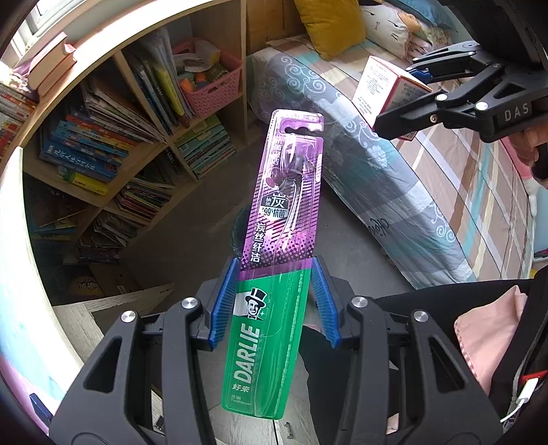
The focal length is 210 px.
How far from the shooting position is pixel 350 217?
3.021ft

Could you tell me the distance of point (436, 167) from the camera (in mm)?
515

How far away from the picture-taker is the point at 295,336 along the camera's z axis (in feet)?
0.34

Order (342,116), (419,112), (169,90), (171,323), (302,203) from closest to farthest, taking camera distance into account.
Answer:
1. (171,323)
2. (419,112)
3. (302,203)
4. (169,90)
5. (342,116)

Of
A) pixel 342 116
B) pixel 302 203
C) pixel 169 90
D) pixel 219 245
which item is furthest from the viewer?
pixel 219 245

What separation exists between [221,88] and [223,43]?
14.4 centimetres

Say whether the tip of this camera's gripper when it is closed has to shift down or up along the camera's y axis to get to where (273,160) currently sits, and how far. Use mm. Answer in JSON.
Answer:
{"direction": "up", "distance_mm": 71}

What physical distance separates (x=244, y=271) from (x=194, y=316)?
50 millimetres

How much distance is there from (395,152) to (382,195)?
0.14m

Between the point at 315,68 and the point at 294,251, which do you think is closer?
the point at 294,251

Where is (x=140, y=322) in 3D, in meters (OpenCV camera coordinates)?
(-0.051, 0.041, 0.061)

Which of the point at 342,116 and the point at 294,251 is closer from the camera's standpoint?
the point at 294,251

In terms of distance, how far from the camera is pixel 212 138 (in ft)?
2.35

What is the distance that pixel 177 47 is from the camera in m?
0.46

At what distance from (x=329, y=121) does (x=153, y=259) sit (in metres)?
0.86

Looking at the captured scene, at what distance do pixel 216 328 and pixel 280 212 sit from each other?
0.08m

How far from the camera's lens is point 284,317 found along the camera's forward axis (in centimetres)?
10.7

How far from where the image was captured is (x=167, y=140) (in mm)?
515

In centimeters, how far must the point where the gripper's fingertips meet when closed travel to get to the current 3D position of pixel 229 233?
75.4

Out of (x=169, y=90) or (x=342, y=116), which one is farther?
(x=342, y=116)

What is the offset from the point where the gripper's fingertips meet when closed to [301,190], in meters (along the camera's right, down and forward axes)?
(0.017, -0.050, 0.001)

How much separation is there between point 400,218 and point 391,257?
0.846 ft

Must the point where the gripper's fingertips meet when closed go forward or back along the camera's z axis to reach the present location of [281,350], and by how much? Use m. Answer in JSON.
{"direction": "back", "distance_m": 0.031}

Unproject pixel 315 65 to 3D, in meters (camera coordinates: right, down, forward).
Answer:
(0.127, -0.472, 0.536)

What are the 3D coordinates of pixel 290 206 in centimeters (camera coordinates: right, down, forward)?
(1.0, -0.5, 12.8)

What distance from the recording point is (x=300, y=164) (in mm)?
137

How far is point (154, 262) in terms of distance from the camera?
79.0 centimetres
